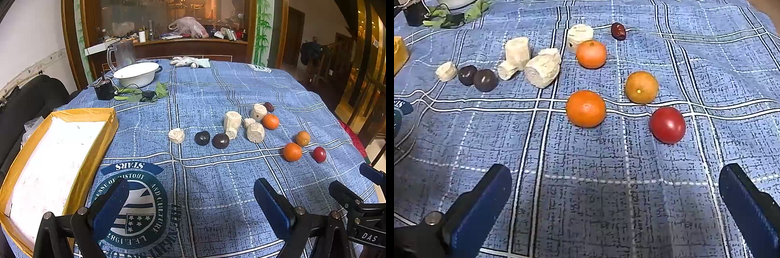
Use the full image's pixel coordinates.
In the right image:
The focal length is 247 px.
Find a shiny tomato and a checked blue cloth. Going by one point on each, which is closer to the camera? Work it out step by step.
Shiny tomato: at (667, 125), depth ≈ 20.0 cm
Checked blue cloth: at (657, 212), depth ≈ 16.3 cm
Depths: 16.3 < 20.0
Answer: checked blue cloth
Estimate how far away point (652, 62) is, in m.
0.297
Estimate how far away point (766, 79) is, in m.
0.270
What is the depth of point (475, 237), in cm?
6.3
